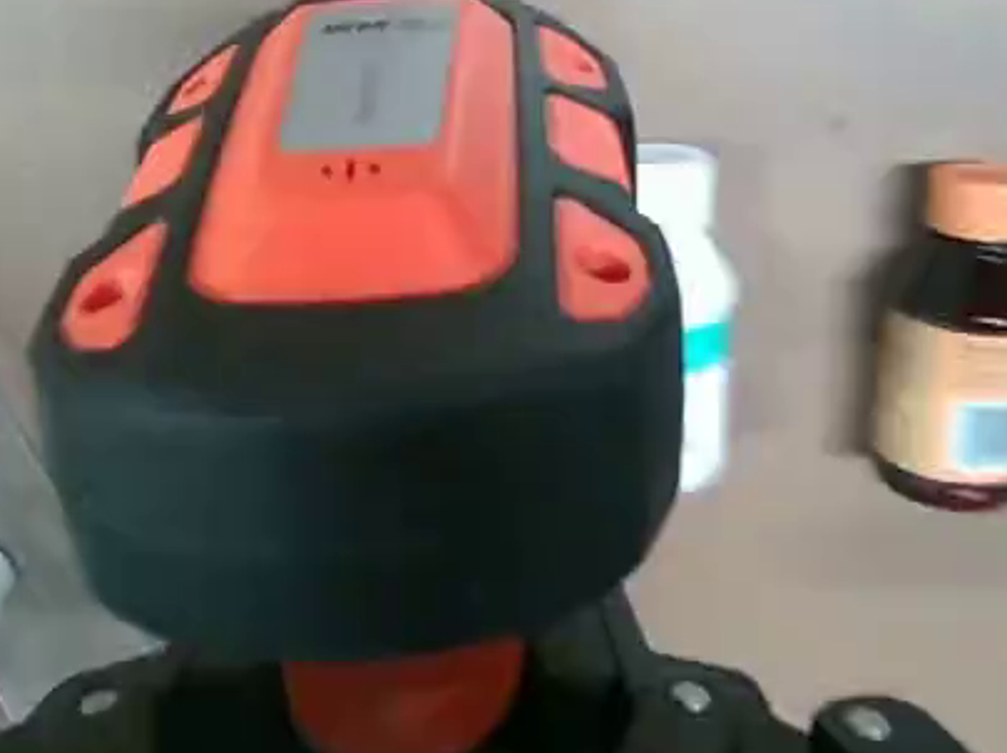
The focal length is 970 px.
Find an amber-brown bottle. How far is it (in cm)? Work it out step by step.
Location: (958, 341)
Edge pixels: (948, 507), (976, 163)
Apparent span = √((976 − 948)² + (507 − 163)²) = 345 px
Actual span ≈ 10.1 cm
Depth = focal length × actual span ÷ apparent span = 970 × 10.1 ÷ 345 = 28.4 cm
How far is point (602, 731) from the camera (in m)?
0.111
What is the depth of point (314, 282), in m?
0.082
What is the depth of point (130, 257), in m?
0.088
